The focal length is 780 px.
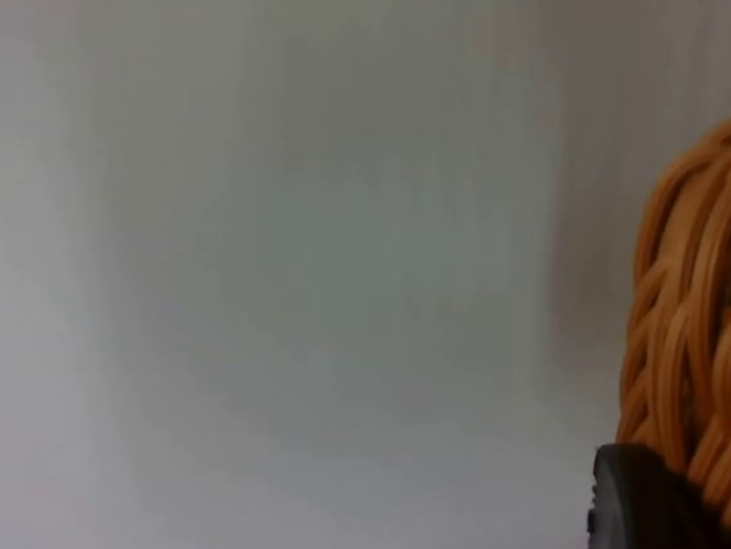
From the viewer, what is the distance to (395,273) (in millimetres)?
225

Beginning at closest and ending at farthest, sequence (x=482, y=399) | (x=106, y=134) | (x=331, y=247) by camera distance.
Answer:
(x=106, y=134) → (x=331, y=247) → (x=482, y=399)

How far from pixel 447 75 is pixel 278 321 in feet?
0.267

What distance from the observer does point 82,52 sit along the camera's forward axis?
0.180 m

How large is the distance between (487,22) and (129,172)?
0.100 meters

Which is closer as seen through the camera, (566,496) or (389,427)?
(389,427)

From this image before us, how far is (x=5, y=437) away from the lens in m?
0.205

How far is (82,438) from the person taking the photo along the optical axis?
0.695ft

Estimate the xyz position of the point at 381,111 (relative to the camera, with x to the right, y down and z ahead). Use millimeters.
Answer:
(4, -43, 207)

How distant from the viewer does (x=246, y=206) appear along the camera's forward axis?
0.204m

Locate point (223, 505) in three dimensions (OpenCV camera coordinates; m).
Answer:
(-0.042, 0.069, 0.234)

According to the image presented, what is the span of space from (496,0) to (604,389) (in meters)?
0.135

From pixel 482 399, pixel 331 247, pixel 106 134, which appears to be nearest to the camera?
pixel 106 134

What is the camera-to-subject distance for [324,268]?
0.714 feet

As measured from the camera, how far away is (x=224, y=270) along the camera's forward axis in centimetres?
20.8

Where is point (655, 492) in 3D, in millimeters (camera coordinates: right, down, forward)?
(45, 34, 122)

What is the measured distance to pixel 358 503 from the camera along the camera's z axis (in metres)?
0.250

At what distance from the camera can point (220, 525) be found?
9.27 inches

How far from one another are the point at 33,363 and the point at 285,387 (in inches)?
2.64

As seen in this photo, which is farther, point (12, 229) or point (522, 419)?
point (522, 419)

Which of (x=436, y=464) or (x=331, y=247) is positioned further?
(x=436, y=464)

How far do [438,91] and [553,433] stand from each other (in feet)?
0.413

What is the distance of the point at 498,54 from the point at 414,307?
0.246 feet
